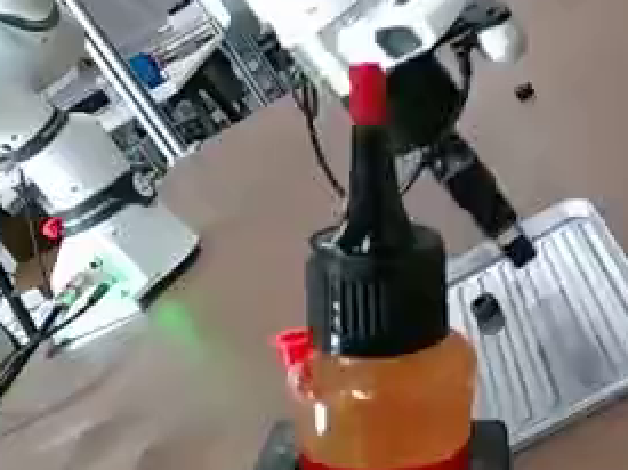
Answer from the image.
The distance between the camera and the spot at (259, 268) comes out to 107.9 cm.
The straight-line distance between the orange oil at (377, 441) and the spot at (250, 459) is 62.8 cm.
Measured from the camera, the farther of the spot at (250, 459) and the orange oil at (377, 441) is the spot at (250, 459).
